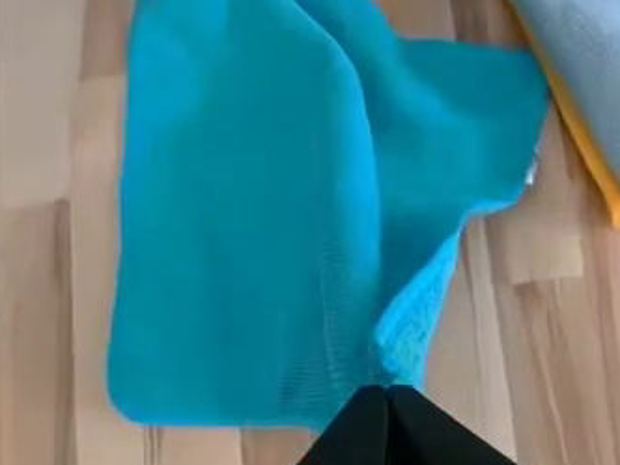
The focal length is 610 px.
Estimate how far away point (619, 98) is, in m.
0.260
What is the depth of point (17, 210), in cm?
33.3
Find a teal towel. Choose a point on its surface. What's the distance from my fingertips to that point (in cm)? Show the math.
Where the fingertips would meet: at (391, 411), depth ~ 10.9 cm
Teal towel: at (411, 137), depth ~ 29.8 cm
Forward = object depth - fingertip depth = 29.8 - 10.9 = 18.9 cm
Right of the fingertips ~ 2.8 cm
Down from the fingertips ~ -10.3 cm
Straight-line distance = sqrt(forward**2 + right**2 + down**2) = sqrt(18.9**2 + 2.8**2 + (-10.3)**2) = 21.7 cm
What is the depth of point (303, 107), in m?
0.296
